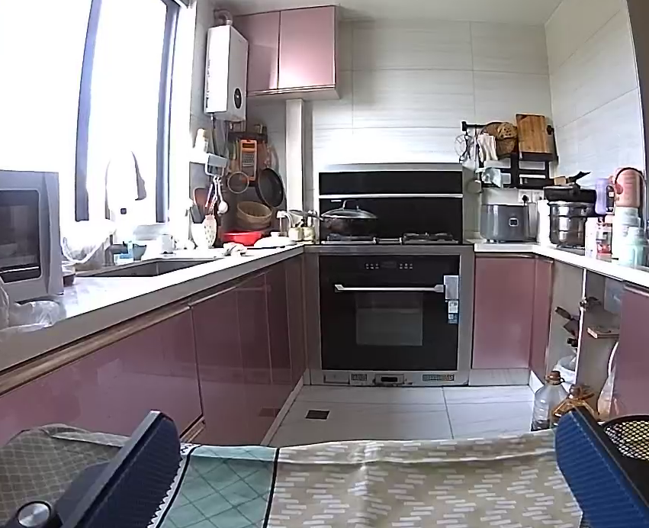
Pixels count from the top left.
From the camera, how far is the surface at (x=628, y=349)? 121.7 centimeters
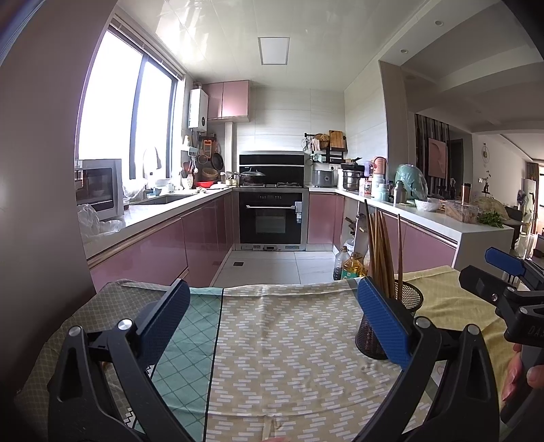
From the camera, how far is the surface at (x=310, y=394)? 18.8 centimeters
